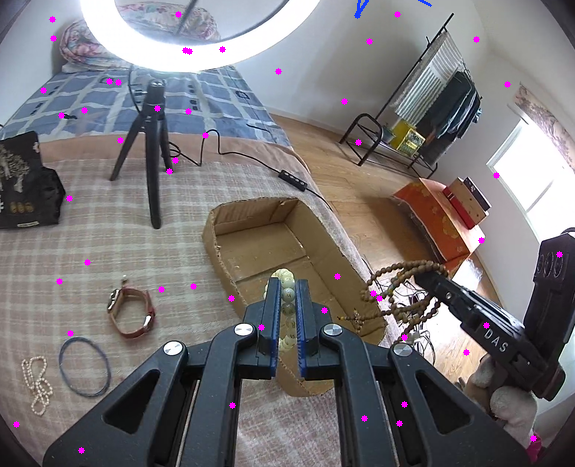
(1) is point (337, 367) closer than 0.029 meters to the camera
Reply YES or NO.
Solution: NO.
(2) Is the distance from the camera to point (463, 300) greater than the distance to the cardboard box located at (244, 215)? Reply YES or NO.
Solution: NO.
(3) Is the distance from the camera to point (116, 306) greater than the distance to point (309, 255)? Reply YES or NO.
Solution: NO.
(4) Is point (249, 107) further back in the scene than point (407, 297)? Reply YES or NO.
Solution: NO.
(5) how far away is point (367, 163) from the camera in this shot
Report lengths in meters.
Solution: 1.898 meters.
